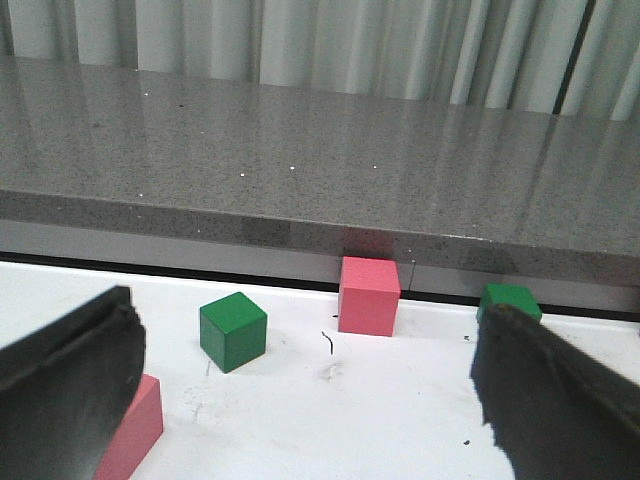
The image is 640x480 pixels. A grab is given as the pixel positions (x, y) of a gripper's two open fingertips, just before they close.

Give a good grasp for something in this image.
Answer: [[190, 339], [273, 332]]

